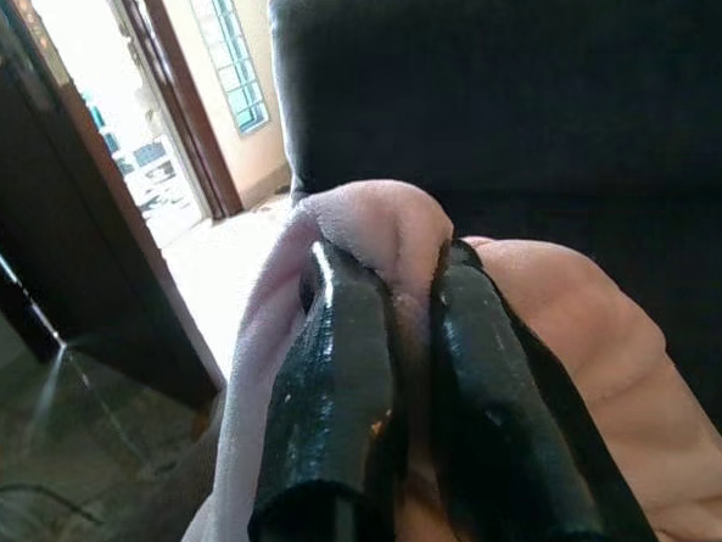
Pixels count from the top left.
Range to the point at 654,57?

30.8 centimeters, roughly.

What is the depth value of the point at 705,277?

That's 33.9 centimeters.

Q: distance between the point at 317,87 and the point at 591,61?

It's about 24.3 centimeters.

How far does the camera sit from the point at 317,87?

The camera is 46.4 centimeters from the point at 317,87.

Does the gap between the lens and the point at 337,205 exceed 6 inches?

nope

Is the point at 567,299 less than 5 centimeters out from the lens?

nope

